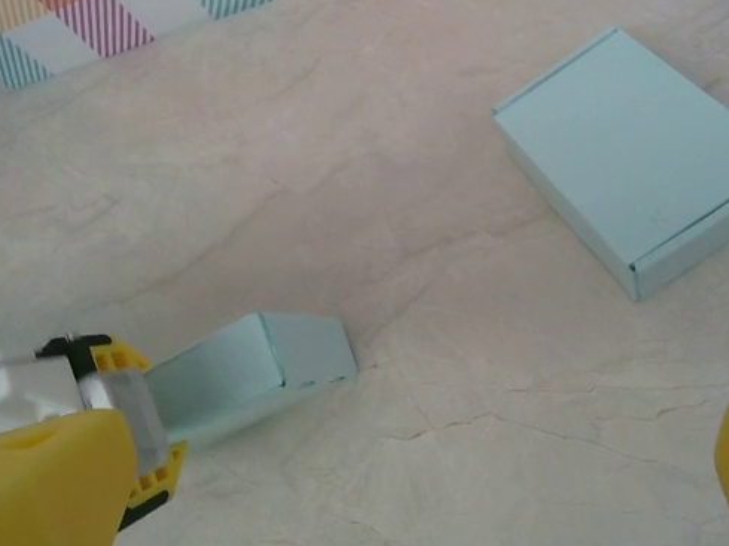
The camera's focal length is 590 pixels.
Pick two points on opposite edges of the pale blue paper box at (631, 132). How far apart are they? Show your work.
True size ≈ 15.4 cm
Edges: (570, 56), (721, 244)
Apparent size = √((721 − 570)² + (244 − 56)²) = 241 px
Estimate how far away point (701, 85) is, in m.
0.390
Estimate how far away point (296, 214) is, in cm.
47.6
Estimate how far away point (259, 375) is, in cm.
29.3
